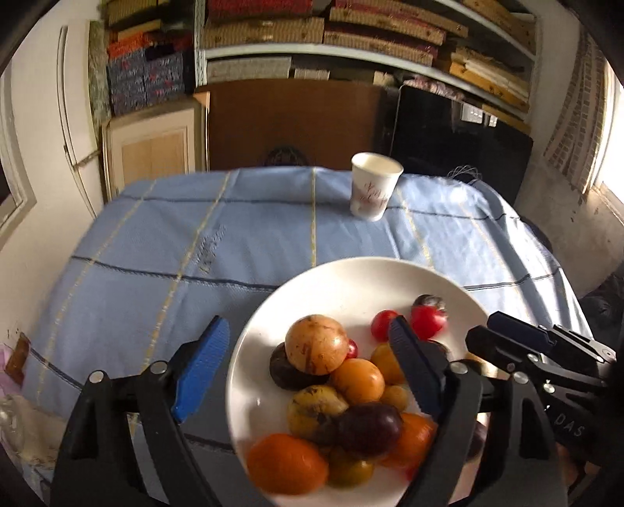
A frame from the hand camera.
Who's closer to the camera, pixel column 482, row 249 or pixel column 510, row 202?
Pixel column 482, row 249
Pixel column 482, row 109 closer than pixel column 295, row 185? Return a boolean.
False
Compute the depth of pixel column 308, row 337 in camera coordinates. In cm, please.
14.7 cm
